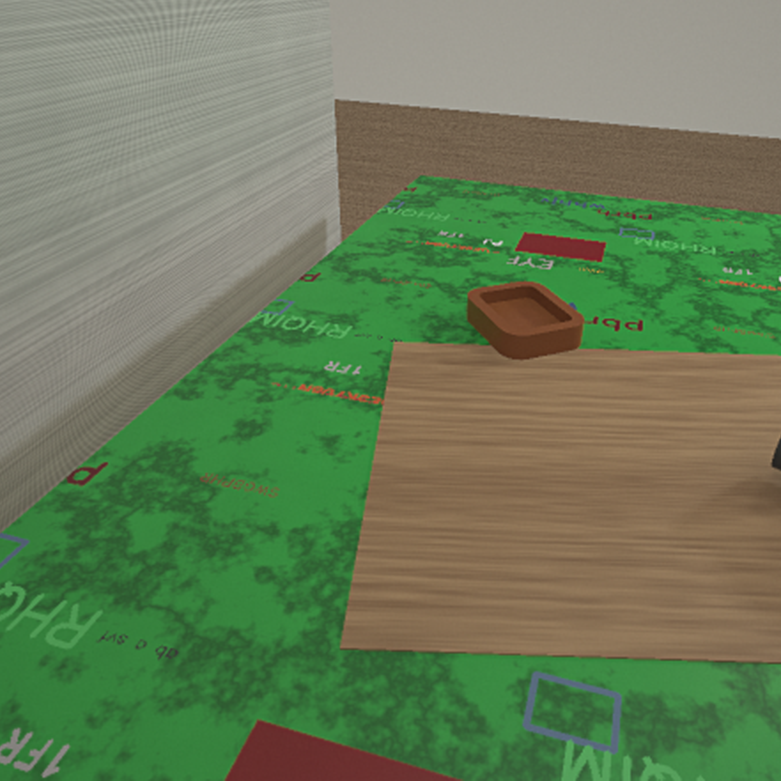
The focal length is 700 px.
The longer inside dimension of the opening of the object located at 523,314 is 6.1 centimeters.
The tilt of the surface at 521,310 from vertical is 90°.
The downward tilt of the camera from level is 33°.
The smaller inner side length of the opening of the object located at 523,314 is 4.5 centimeters.
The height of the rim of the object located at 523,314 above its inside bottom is 1.0 centimeters.
